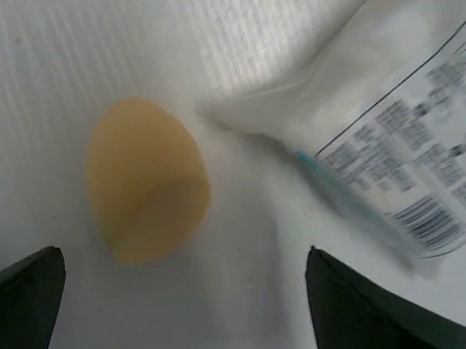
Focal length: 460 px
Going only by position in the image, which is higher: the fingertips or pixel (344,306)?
The fingertips

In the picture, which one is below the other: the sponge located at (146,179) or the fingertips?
The fingertips

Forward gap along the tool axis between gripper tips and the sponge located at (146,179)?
3.6 centimetres

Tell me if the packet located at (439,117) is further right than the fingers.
Yes

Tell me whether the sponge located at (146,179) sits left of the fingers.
Yes

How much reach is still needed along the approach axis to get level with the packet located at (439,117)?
1.5 centimetres

